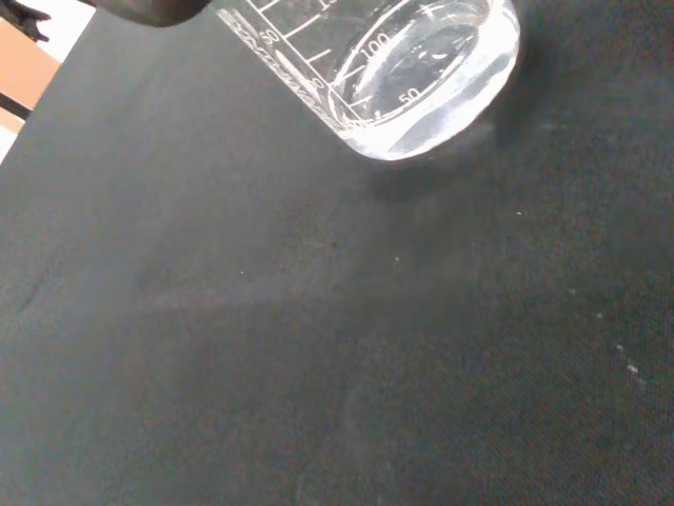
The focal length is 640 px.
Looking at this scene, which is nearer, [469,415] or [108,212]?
[469,415]

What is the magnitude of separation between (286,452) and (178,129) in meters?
0.210

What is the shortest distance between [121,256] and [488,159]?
184 millimetres

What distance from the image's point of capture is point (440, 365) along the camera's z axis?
149 mm

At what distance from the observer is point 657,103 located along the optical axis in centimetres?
14.8

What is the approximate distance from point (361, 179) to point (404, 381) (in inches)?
3.00

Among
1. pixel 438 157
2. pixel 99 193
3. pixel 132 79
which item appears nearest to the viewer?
pixel 438 157

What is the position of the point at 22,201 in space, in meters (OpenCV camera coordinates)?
(-0.216, -0.035, 0.441)

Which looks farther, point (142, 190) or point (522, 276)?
point (142, 190)

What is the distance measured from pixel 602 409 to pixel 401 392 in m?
0.047

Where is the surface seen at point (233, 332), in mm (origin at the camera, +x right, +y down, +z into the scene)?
(-34, 25, 207)

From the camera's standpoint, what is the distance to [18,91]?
1.280 metres

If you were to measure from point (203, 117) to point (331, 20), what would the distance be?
165mm

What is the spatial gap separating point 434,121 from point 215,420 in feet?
0.354

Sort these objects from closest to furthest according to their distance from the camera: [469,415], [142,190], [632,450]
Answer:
[632,450]
[469,415]
[142,190]

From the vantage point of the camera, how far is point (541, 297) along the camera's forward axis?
0.141 m

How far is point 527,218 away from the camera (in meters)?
0.155

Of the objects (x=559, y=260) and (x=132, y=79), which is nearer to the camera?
(x=559, y=260)

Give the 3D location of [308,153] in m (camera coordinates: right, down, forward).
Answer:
(-0.012, -0.037, 0.235)

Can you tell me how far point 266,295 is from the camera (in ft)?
0.676

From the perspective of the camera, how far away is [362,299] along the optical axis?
17.6 cm

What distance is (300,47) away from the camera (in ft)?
0.559

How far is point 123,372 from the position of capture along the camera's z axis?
23.8 centimetres
